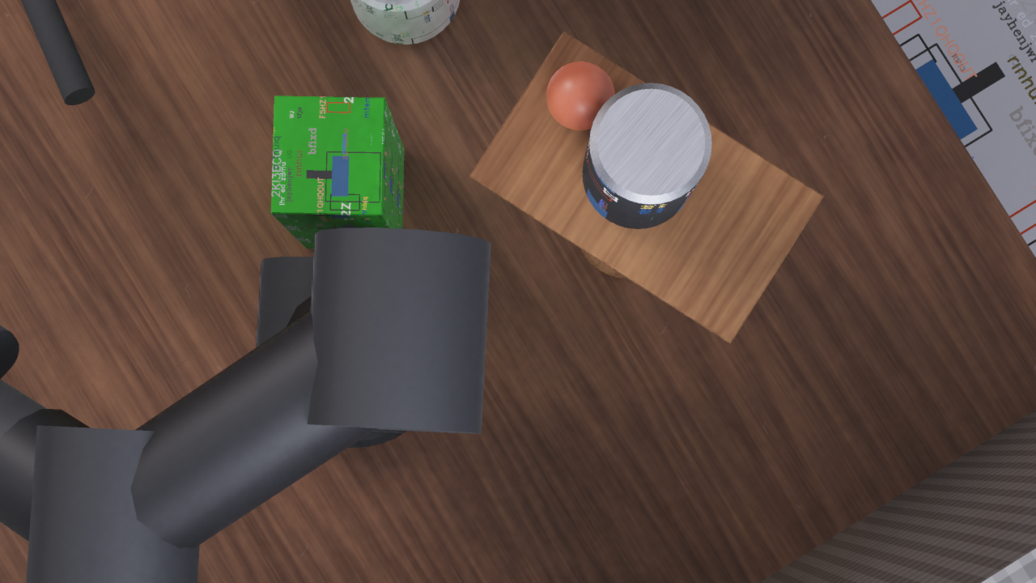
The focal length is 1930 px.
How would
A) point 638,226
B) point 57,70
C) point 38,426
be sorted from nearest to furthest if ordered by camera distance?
1. point 38,426
2. point 638,226
3. point 57,70

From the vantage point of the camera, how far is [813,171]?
1.365 meters

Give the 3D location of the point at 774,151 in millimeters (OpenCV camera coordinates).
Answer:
(182, -100, 1366)

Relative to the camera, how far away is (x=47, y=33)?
4.282ft

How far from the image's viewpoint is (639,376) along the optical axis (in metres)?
1.352

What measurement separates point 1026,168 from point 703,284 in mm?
1029

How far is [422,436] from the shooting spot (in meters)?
1.349

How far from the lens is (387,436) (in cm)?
131.5

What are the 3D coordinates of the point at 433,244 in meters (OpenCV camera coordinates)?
(-0.043, -0.024, 0.973)

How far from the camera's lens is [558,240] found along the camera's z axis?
1.360m

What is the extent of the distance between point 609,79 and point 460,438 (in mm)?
328

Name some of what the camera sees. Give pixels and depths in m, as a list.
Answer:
- can (645, 155): 1.032 m

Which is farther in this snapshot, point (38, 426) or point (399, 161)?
point (399, 161)

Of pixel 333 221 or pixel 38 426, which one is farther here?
pixel 333 221

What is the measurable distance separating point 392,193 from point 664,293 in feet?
0.685

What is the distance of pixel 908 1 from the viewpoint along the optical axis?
2.087 metres

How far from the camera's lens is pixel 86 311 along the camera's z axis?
1.356 metres

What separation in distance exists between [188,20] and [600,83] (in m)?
0.385
